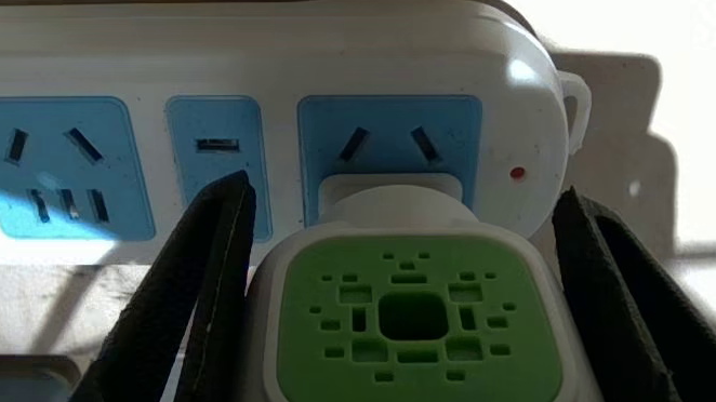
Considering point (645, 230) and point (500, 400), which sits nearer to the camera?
point (500, 400)

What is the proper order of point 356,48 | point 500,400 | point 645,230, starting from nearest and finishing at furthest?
1. point 500,400
2. point 356,48
3. point 645,230

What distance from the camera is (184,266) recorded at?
0.098 metres

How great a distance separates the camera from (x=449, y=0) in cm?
15.9

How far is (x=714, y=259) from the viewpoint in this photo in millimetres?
210

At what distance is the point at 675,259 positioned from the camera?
0.210 meters

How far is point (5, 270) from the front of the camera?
0.703 ft

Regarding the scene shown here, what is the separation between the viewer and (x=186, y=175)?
0.155 meters

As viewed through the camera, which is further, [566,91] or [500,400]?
[566,91]

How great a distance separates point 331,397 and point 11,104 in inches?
4.30

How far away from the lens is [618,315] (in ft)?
0.296

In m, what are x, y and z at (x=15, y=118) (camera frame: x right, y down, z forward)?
(-0.074, -0.018, 0.150)

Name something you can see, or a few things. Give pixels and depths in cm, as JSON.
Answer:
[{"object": "power strip", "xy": [107, 59], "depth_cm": 14.4}]

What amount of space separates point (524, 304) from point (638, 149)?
12.1 centimetres

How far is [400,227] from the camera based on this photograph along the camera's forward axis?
0.341 feet

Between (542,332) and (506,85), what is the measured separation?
0.231 ft

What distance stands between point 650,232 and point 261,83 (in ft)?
0.417

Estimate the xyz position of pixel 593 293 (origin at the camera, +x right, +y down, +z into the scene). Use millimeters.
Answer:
(33, 13, 99)
